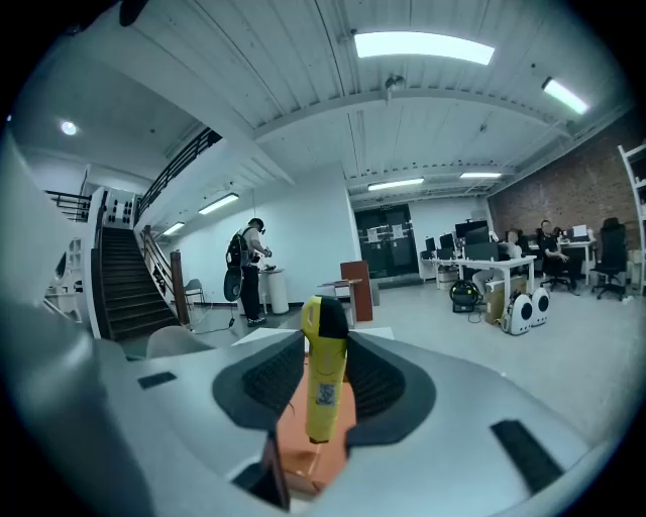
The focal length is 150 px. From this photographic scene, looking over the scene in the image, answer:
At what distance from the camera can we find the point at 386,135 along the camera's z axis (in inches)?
78.56

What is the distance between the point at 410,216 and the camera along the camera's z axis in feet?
13.38

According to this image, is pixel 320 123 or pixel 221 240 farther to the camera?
pixel 221 240

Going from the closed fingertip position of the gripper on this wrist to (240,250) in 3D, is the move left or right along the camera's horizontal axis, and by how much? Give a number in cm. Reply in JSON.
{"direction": "left", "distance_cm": 116.6}

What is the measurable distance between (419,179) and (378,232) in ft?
6.50

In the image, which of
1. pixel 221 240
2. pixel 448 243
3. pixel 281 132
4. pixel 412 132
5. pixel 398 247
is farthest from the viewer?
pixel 398 247

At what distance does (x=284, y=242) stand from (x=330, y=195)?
4.283ft

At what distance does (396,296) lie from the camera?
3526 mm

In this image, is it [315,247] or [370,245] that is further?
[370,245]

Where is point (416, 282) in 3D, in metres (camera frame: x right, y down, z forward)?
(2.738, 0.710, 4.225)

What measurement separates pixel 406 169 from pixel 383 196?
40.51 inches

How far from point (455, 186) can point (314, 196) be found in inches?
154.17

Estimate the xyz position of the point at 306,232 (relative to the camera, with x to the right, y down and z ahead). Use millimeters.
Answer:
(-386, -505, 2896)

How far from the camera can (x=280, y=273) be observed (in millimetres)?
2558

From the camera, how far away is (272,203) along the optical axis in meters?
3.05

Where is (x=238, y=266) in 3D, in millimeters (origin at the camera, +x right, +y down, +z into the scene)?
(-1213, 99, 1940)

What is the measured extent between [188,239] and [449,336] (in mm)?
6380

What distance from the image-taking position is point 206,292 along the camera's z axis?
3.59 meters

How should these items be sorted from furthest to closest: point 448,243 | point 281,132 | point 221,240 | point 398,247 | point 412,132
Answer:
point 398,247 > point 221,240 > point 448,243 > point 412,132 > point 281,132

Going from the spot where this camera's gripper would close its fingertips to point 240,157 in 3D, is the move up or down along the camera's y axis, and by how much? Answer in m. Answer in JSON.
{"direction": "up", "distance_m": 1.531}

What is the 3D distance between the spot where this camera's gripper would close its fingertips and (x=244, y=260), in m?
2.18

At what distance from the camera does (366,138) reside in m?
2.08

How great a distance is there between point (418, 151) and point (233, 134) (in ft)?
10.35

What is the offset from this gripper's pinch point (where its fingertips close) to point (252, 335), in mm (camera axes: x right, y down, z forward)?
(-324, 294, 500)

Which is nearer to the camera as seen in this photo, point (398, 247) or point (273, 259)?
point (273, 259)

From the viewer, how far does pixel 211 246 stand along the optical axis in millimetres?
3487

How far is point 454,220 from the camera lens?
12.242ft
